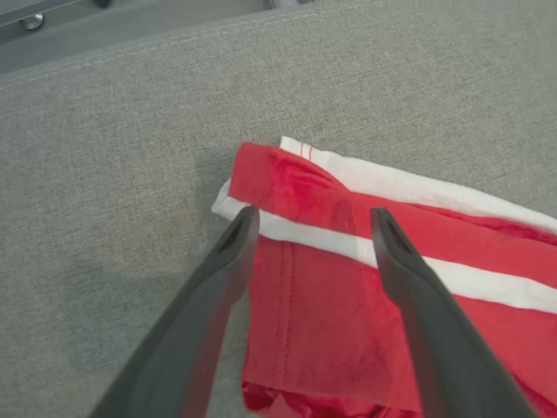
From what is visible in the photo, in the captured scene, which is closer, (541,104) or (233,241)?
(233,241)

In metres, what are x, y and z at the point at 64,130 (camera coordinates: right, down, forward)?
(-0.101, -0.037, 0.140)

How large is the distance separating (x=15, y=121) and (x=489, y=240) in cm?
23.8

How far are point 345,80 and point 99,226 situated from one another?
14.1 centimetres

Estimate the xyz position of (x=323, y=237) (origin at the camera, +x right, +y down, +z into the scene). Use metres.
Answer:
(0.020, 0.012, 0.122)

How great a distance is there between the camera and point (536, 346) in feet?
0.428

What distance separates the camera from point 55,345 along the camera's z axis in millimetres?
135

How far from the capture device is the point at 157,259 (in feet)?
0.446

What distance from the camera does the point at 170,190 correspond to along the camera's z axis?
5.40 inches

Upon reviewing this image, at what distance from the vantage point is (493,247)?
13.2cm

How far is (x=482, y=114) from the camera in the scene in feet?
0.494

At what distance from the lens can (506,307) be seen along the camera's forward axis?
133 mm

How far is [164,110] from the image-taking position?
0.464 feet

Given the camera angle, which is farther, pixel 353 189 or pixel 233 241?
pixel 353 189

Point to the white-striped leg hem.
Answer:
[284, 168]

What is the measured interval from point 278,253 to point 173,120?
0.082 meters

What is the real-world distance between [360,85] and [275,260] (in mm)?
103
